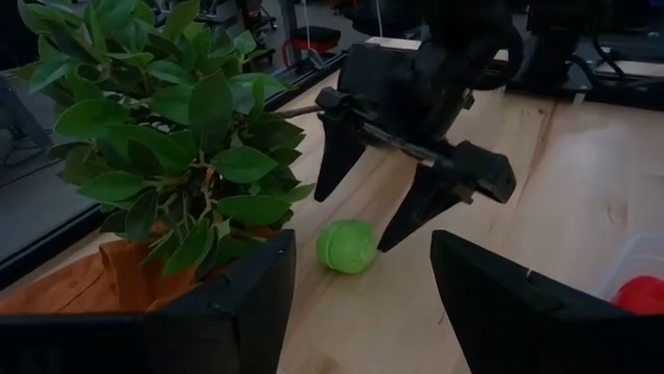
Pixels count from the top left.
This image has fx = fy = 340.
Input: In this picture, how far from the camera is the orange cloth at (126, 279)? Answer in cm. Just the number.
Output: 27.9
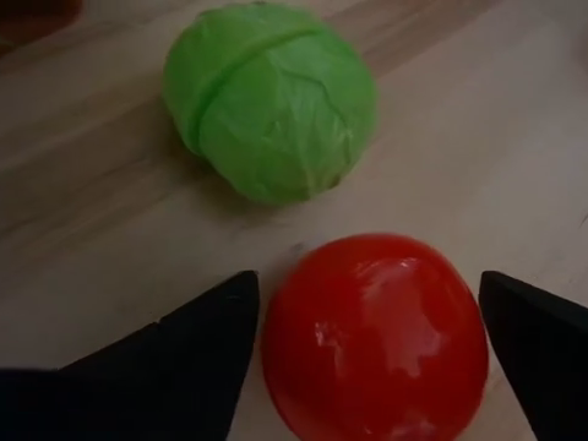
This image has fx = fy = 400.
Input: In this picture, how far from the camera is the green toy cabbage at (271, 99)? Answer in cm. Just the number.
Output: 9.0
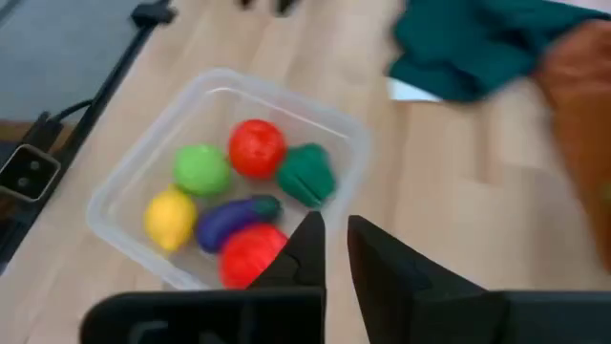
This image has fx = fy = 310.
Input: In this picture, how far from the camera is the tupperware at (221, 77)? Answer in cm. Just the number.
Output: 26.9
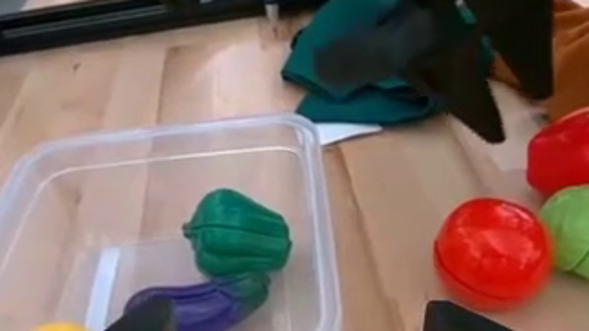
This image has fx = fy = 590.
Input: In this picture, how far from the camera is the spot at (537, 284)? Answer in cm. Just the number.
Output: 28.4
